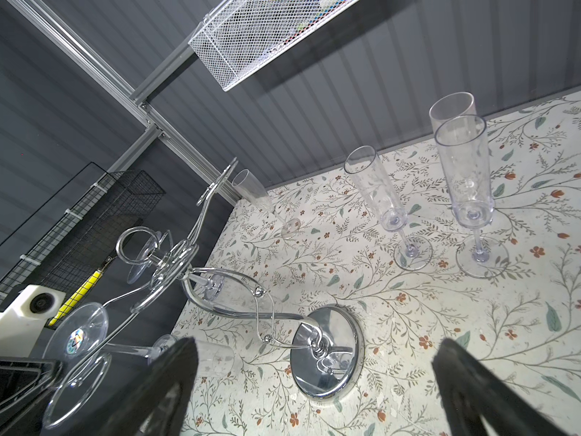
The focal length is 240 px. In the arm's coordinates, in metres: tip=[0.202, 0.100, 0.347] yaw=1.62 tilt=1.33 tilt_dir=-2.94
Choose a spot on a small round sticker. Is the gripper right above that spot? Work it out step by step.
Small round sticker: pixel (76, 339)
Going straight down, the gripper lands: below the image
Gap right in the image ~ -0.273 m
Gap up in the image ~ 0.061 m
Image right, in the arm's axes = (cos(yaw), sin(yaw)) = (cos(1.62), sin(1.62)) = (-0.049, 0.999)
Image up, in the arm's axes = (-sin(yaw), cos(yaw)) = (-0.999, -0.049)
Move = gap right * image right + gap up * image up = -0.273 * (-0.049, 0.999) + 0.061 * (-0.999, -0.049) = (-0.048, -0.276) m
Goal = tip + move = (0.202, 0.100) + (-0.048, -0.276) = (0.154, -0.176) m
Length of the move = sqrt((-0.048)**2 + (-0.276)**2) = 0.280 m
Lined up (within 0.02 m)? 0.280 >= 0.02, so no
